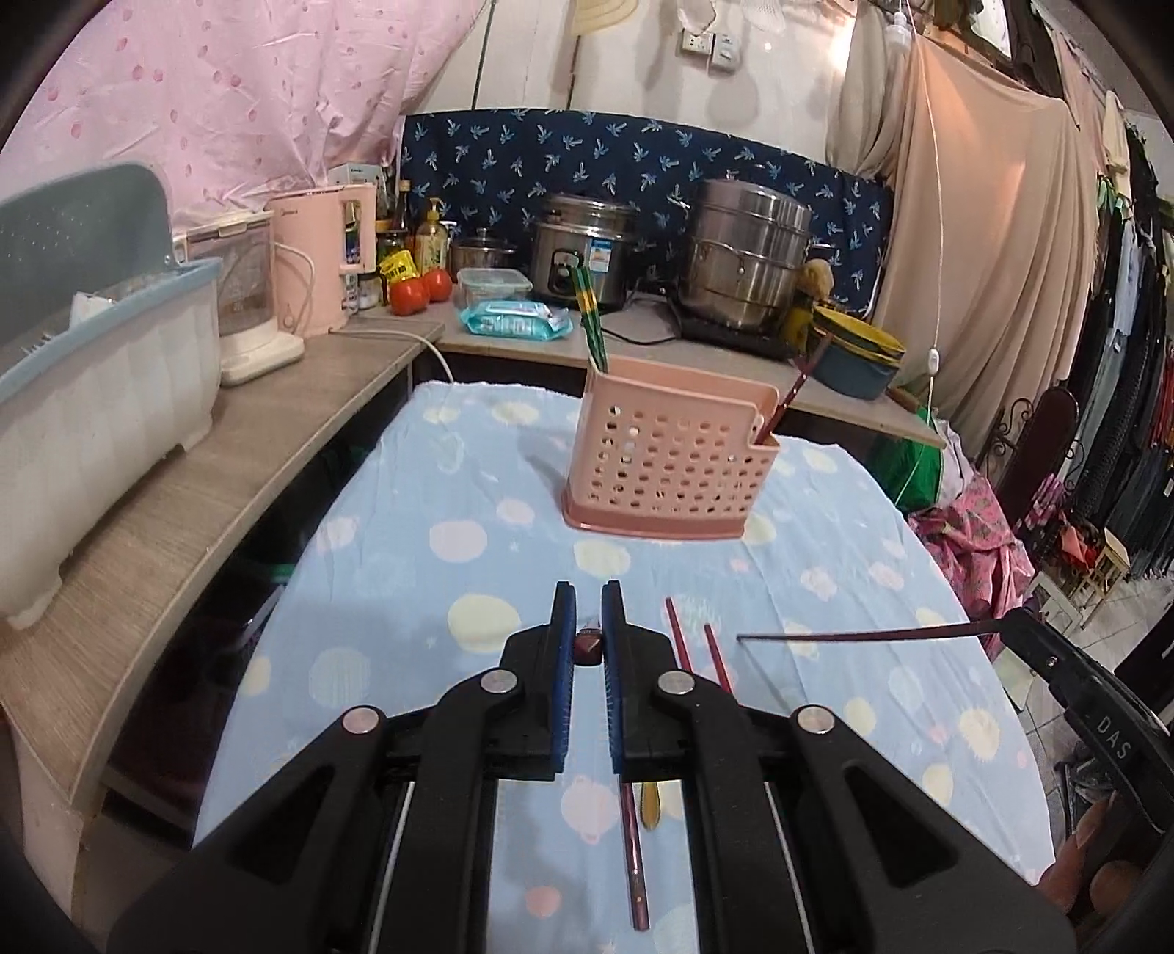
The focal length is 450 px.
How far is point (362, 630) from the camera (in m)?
0.28
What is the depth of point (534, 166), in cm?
102.4
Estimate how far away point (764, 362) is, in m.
0.91
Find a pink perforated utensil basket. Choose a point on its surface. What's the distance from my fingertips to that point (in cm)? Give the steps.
Where the fingertips would meet: at (587, 593), depth ~ 13.1 cm
Pink perforated utensil basket: at (666, 461), depth ~ 37.6 cm
Forward = object depth - fingertip depth = 37.6 - 13.1 = 24.5 cm
Right of the fingertips ~ 6.6 cm
Down from the fingertips ~ -4.7 cm
Distance = sqrt(forward**2 + right**2 + down**2) = sqrt(24.5**2 + 6.6**2 + (-4.7)**2) = 25.8 cm
